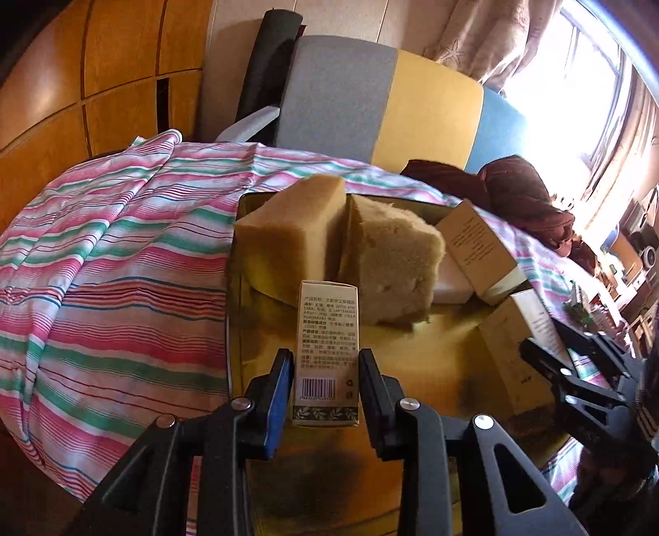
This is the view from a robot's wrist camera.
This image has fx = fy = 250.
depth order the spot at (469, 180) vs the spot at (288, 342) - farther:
spot at (469, 180)
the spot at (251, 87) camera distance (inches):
29.2
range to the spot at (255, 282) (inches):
7.2
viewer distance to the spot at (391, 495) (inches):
4.6
